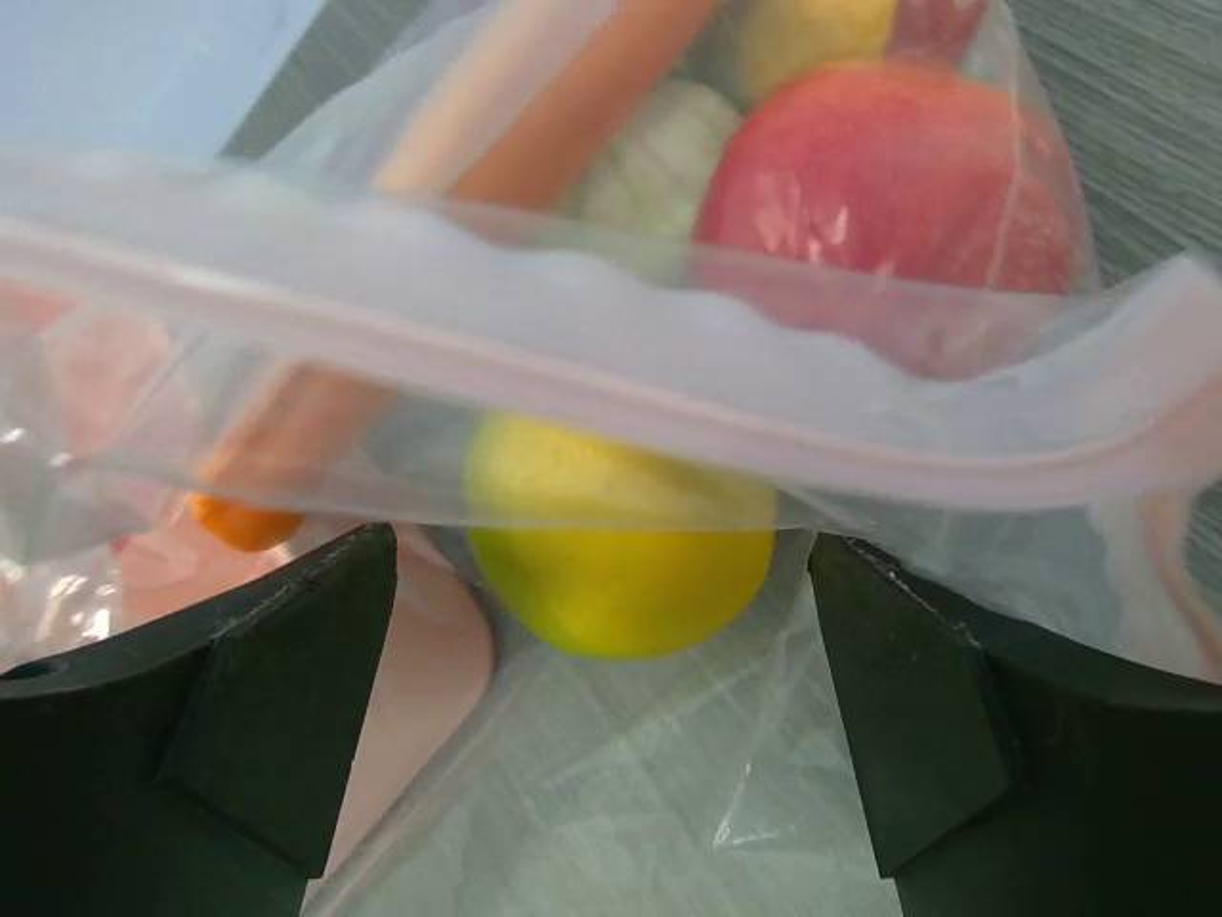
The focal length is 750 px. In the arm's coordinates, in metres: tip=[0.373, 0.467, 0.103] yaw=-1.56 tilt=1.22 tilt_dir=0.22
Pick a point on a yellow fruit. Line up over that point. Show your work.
Yellow fruit: at (621, 547)
Where the gripper would land: (599, 547)
Gap right in the picture ≈ 0.005 m
Gap up in the picture ≈ 0.000 m
Picture right, in the arm's axes = (cos(yaw), sin(yaw)) = (cos(-1.56), sin(-1.56)) = (0.011, -1.000)
Picture up, in the arm's axes = (-sin(yaw), cos(yaw)) = (1.000, 0.011)
Move = gap right · picture right + gap up · picture up = 0.005 · (0.011, -1.000) + 0.000 · (1.000, 0.011) = (0.000, -0.005) m
Goal = tip + move = (0.373, 0.467) + (0.000, -0.005) = (0.373, 0.462) m
Length of the move = √(0.000² + (-0.005)²) = 0.005 m
Lined up already (within 0.02 m)? 0.005 < 0.02, so yes
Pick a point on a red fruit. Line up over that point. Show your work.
Red fruit: at (888, 193)
Where the gripper would land: (599, 547)
Gap right in the picture ≈ 0.062 m
Gap up in the picture ≈ 0.058 m
Picture right, in the arm's axes = (cos(yaw), sin(yaw)) = (cos(-1.56), sin(-1.56)) = (0.011, -1.000)
Picture up, in the arm's axes = (-sin(yaw), cos(yaw)) = (1.000, 0.011)
Move = gap right · picture right + gap up · picture up = 0.062 · (0.011, -1.000) + 0.058 · (1.000, 0.011) = (0.059, -0.061) m
Goal = tip + move = (0.373, 0.467) + (0.059, -0.061) = (0.432, 0.406) m
Length of the move = √(0.059² + (-0.061)²) = 0.085 m
Lined up already (within 0.02 m)? 0.085 ≥ 0.02, so no
